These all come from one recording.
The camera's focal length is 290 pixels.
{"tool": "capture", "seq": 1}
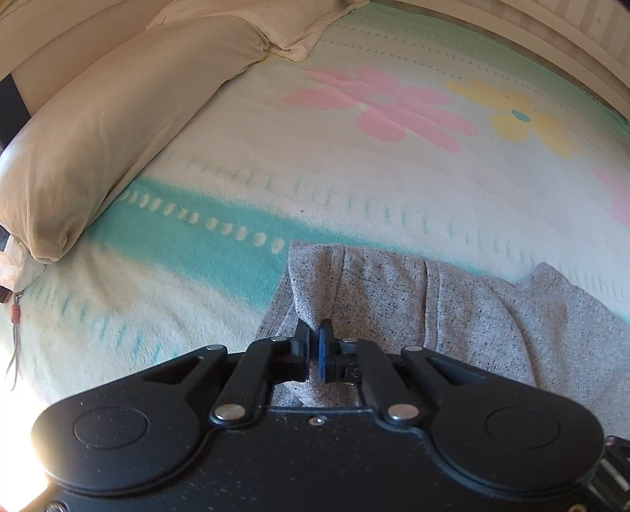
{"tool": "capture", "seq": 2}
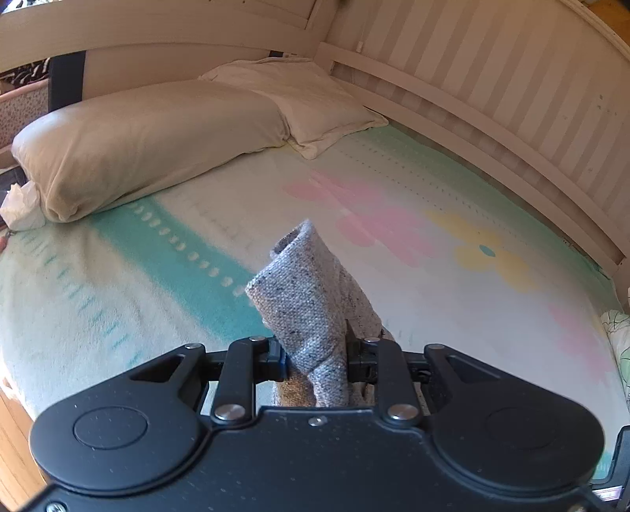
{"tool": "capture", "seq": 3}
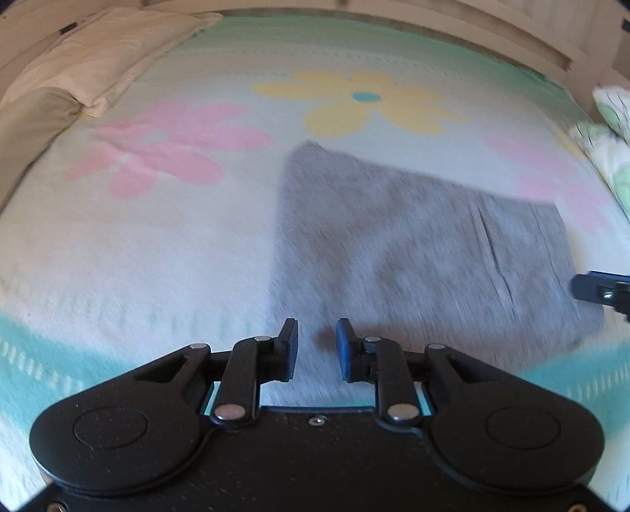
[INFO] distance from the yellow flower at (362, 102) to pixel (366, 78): 122mm
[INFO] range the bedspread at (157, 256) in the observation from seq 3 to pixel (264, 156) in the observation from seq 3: 161mm
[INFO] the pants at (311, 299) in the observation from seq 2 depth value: 105mm
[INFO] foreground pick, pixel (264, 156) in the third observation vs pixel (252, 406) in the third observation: Pixel (252, 406) in the third observation
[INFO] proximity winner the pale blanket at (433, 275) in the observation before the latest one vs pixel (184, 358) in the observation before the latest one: Pixel (184, 358) in the observation before the latest one
